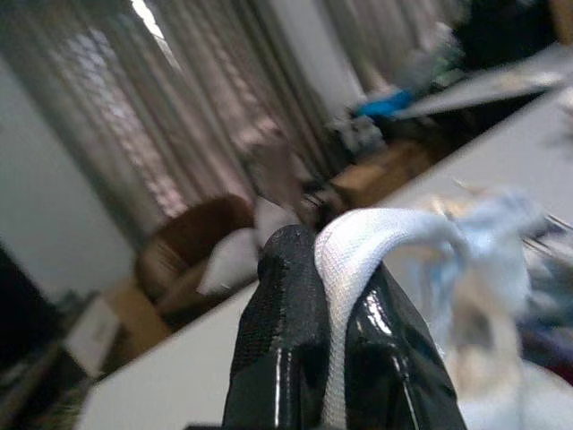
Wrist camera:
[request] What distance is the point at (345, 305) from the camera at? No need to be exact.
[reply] About 6 centimeters
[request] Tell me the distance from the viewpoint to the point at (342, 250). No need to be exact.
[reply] About 7 centimeters
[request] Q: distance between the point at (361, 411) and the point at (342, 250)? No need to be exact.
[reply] About 3 centimeters
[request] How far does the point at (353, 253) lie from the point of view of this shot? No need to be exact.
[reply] About 7 centimeters
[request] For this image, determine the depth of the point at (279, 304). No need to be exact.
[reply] About 6 centimeters
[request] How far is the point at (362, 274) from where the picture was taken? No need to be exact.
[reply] About 7 centimeters
